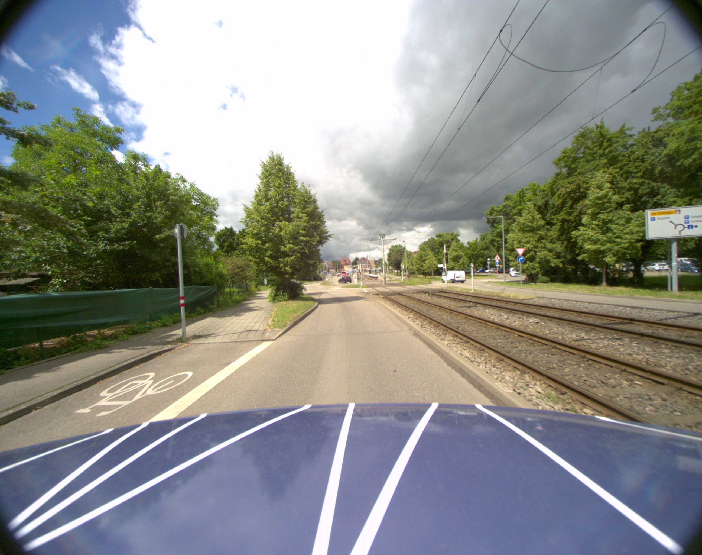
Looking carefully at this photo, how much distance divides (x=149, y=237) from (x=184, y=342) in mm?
5873

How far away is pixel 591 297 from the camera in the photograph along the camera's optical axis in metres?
13.3

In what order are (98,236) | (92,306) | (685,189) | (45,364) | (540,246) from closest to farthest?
(45,364) → (92,306) → (98,236) → (685,189) → (540,246)

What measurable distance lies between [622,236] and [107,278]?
90.6ft

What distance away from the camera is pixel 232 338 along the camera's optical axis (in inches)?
275

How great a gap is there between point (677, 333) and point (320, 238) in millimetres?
14996

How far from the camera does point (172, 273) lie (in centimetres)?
1080

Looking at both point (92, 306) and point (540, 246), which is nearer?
point (92, 306)

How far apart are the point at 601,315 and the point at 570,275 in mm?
29247

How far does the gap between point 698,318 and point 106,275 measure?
64.2 ft

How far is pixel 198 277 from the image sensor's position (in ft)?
39.2

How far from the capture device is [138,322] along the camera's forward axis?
668 cm

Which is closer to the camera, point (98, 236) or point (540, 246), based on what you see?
point (98, 236)

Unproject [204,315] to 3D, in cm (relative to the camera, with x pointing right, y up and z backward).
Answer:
(-665, -159, -1105)

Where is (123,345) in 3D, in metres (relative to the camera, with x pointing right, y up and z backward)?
(-5.75, -1.64, -6.19)

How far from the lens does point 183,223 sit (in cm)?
1343

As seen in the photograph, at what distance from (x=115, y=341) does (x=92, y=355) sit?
101 cm

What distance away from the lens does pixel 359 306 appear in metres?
14.3

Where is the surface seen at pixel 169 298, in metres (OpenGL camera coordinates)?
(-6.22, -0.62, -8.37)

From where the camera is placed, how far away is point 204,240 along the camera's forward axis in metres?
21.6

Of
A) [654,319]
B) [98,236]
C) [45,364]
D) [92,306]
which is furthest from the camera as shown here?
[98,236]

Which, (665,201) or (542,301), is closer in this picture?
(542,301)

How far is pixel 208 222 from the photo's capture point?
57.0 ft
